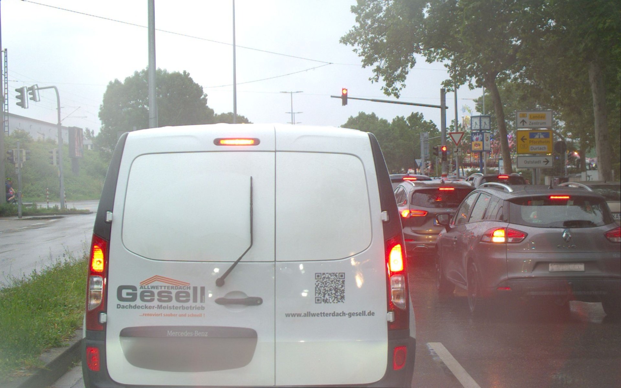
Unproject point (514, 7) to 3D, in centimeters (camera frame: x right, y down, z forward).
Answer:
(651, -573, 3495)

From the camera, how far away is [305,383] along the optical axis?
547 cm

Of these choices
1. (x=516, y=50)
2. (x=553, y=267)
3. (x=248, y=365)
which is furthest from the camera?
(x=516, y=50)

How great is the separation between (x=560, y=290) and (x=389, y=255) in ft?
20.1

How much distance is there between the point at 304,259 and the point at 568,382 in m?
6.59

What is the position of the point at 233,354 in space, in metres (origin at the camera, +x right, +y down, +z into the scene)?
(-0.37, 0.81, 5.47)

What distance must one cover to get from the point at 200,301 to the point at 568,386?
6.80m

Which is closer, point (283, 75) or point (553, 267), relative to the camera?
point (283, 75)

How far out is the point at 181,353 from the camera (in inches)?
215

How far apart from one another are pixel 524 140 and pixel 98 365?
39126mm

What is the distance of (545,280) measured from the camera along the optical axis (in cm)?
1127

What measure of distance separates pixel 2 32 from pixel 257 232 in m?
49.7

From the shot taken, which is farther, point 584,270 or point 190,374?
point 584,270

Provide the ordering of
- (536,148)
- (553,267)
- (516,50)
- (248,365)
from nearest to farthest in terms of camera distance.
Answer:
1. (248,365)
2. (553,267)
3. (516,50)
4. (536,148)

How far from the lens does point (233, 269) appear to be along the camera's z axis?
215 inches

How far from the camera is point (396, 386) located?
18.0ft

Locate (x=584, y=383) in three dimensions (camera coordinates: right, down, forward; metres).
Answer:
(2.81, 1.96, 11.28)

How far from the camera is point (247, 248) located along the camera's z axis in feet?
18.0

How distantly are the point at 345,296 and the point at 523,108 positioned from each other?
39020mm

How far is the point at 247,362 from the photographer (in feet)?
17.9

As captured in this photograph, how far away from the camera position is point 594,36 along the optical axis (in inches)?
1157

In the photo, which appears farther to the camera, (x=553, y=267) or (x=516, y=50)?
(x=516, y=50)

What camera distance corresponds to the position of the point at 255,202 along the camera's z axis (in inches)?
216
